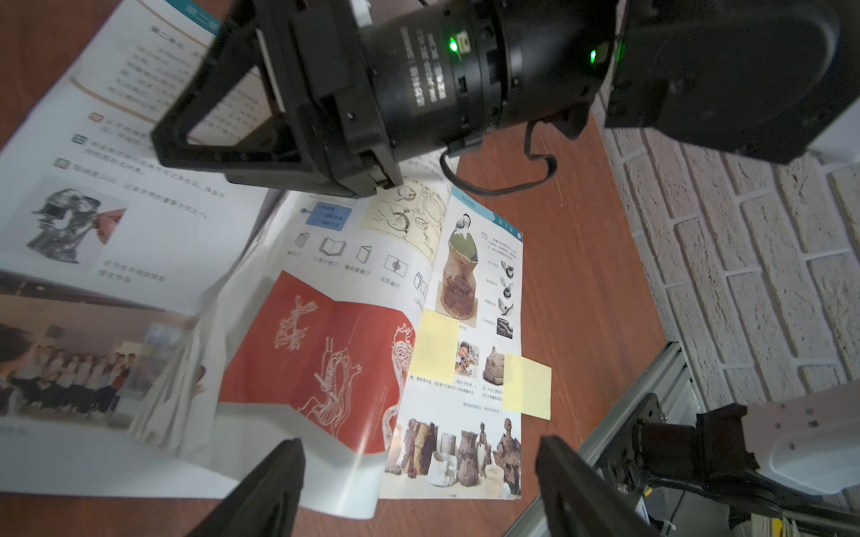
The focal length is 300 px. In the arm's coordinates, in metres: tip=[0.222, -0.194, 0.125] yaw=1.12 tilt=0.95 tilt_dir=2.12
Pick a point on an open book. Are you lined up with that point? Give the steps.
Open book: pixel (324, 362)
Spot straight below the gripper: (354, 418)
Error right in the image: about -0.011 m
Error up in the image: about 0.023 m
Image right, in the arm's axes = (cos(yaw), sin(yaw)) = (cos(1.12), sin(1.12)) = (0.436, 0.900)
Image up, in the arm's axes = (-sin(yaw), cos(yaw)) = (-0.900, 0.436)
Move = error right * image right + error up * image up = -0.011 * (0.436, 0.900) + 0.023 * (-0.900, 0.436) = (-0.025, 0.000) m
New position = tip + move = (0.222, -0.194) + (-0.025, 0.000) = (0.197, -0.194) m
Length of the move = sqrt((-0.025)^2 + 0.000^2) = 0.025 m
Lined up (within 0.02 m)? 0.025 >= 0.02, so no
